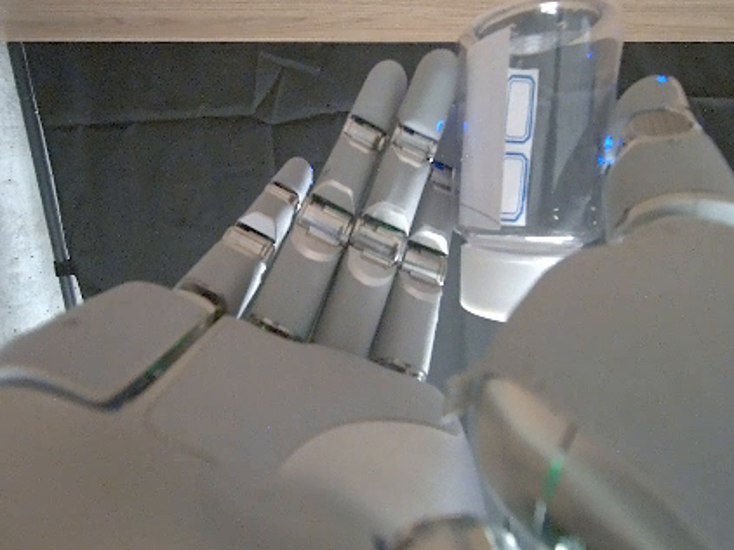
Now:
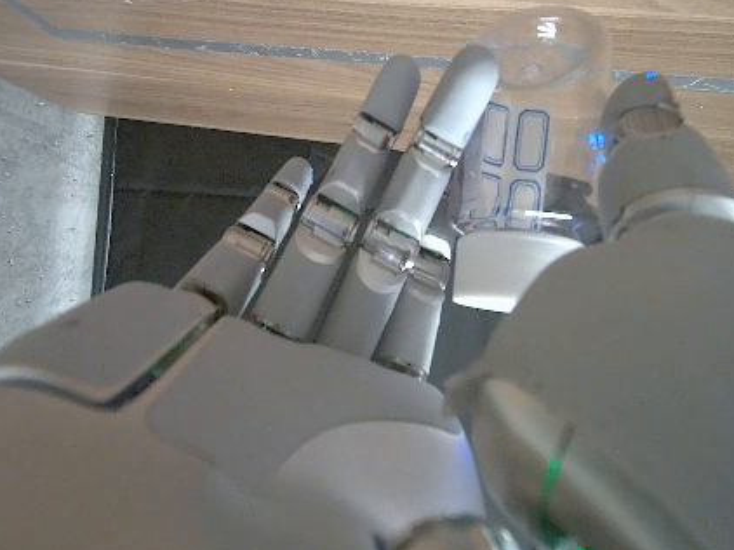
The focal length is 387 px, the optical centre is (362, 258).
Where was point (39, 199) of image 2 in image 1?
out of view
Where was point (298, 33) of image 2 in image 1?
out of view
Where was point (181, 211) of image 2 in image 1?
[127, 144]
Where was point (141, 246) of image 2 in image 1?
[92, 187]
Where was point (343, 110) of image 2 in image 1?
[291, 3]
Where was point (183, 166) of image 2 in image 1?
[116, 91]
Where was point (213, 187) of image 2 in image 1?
[156, 111]
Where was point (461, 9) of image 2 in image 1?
out of view
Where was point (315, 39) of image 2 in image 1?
out of view
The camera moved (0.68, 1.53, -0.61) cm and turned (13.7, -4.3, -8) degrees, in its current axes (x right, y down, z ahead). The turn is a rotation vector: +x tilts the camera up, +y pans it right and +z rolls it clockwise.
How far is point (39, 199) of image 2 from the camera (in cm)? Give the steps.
In image 1: out of view, so can't triangulate
Depth ≈ 63.0 cm
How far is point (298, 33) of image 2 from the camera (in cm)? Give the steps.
In image 1: out of view, so can't triangulate
Depth ≈ 33.5 cm
